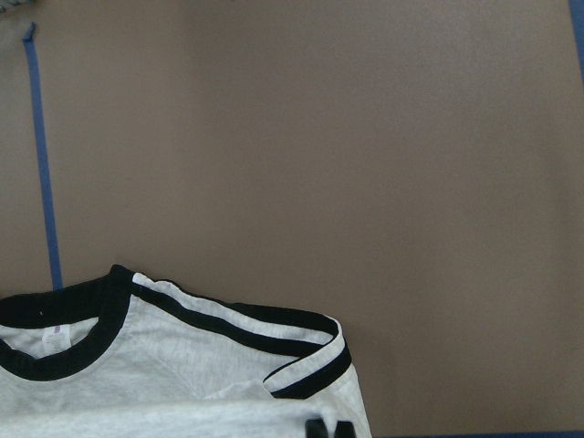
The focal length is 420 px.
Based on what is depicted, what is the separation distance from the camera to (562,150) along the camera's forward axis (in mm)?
254

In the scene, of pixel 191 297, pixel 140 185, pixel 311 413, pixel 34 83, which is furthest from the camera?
pixel 34 83

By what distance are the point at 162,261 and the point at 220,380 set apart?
3.81 inches

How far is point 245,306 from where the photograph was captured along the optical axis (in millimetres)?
299

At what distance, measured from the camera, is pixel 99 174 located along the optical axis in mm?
337

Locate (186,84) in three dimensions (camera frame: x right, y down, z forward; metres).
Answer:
(-0.081, -0.101, 0.319)

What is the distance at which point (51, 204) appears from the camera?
348 millimetres

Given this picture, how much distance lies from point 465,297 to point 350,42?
0.186 metres

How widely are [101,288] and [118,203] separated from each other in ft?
0.223

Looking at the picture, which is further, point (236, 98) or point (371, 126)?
point (236, 98)

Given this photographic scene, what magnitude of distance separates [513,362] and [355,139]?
17.2 centimetres

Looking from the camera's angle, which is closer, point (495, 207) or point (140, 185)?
point (495, 207)

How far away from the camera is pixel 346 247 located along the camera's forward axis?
0.286 m

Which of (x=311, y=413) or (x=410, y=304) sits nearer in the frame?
(x=311, y=413)

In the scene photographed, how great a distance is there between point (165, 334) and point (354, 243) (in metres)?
0.155

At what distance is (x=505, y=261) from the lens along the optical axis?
26.1 centimetres

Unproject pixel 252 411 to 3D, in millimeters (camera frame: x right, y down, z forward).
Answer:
(-19, 92, 199)

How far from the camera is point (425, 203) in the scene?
0.899 ft

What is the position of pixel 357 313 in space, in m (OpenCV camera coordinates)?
(0.043, 0.064, 0.283)

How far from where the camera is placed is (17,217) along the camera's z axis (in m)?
0.357

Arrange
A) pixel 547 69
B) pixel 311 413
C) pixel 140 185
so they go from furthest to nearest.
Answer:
pixel 140 185, pixel 547 69, pixel 311 413

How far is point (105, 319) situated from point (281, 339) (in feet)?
0.481

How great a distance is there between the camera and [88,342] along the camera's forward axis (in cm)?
33.5
